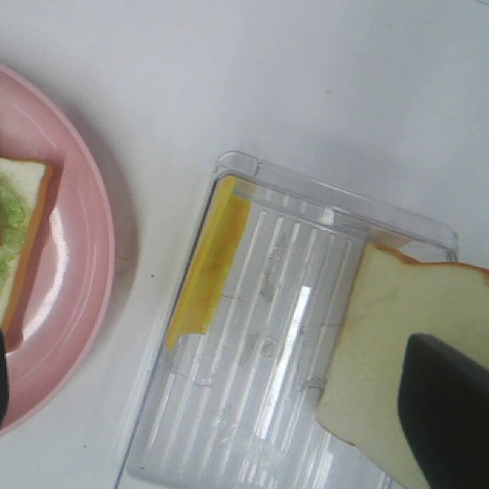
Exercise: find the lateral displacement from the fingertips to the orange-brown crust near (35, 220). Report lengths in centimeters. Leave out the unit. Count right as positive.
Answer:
-8.7
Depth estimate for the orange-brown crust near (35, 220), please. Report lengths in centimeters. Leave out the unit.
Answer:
27.3
